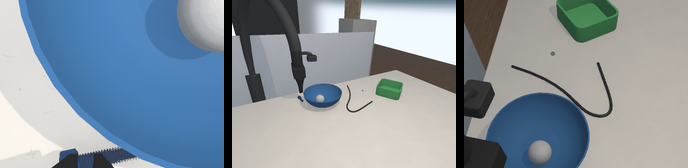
the ball at (221, 10) range from camera:
15.0 cm.
line length the ball at (221, 10) to the bolt at (88, 159):
10.8 cm.
distance camera to the bolt at (88, 159):
19.5 cm.
distance from camera to point (179, 8):
16.7 cm.
point (156, 112) depth estimate:
17.4 cm.
point (18, 67) range from camera:
19.9 cm.
camera depth of point (123, 157):
19.5 cm.
